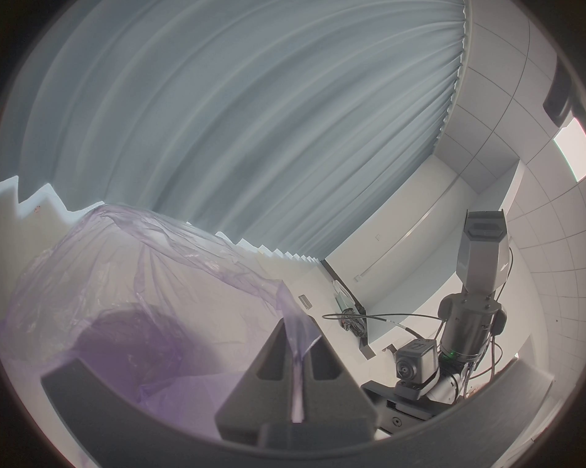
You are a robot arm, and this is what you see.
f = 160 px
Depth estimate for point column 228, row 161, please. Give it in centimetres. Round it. approximately 49 centimetres
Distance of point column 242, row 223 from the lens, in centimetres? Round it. approximately 85 centimetres
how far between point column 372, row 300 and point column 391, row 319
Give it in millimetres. approximately 930 millimetres
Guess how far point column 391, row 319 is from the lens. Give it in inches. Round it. approximately 54 inches
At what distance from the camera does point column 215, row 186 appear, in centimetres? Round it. approximately 62 centimetres
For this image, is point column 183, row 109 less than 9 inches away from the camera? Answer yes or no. no
